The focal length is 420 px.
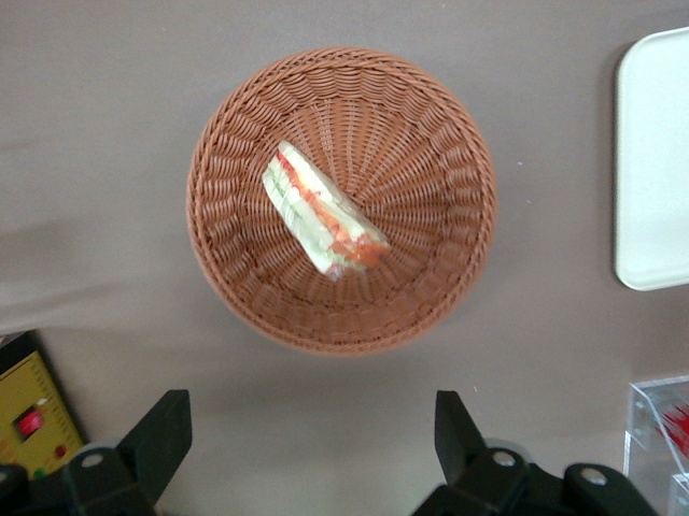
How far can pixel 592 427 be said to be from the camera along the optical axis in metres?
0.536

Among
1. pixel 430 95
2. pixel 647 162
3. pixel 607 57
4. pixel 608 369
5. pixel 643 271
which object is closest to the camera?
pixel 430 95

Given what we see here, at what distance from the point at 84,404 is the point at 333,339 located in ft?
1.090

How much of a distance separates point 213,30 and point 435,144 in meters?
0.239

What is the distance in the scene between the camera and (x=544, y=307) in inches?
19.11

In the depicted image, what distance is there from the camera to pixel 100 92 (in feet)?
1.343

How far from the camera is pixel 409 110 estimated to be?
0.396 m

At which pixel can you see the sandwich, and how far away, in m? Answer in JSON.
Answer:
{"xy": [321, 213], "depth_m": 0.344}

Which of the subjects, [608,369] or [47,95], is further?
[608,369]

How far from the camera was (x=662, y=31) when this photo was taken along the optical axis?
0.402 metres

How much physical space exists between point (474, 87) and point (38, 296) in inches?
20.66

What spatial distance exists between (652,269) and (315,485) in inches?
19.40

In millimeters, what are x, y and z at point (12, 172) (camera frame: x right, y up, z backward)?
(-347, 94, -430)

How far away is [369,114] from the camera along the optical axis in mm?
408

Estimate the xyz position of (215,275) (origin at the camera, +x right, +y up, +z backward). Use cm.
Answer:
(-12.9, -1.2, -41.0)

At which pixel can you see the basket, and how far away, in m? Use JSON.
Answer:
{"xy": [231, 280], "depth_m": 0.423}

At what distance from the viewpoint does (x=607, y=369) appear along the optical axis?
1.676 ft

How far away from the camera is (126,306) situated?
1.561ft

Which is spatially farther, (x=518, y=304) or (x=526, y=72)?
(x=518, y=304)
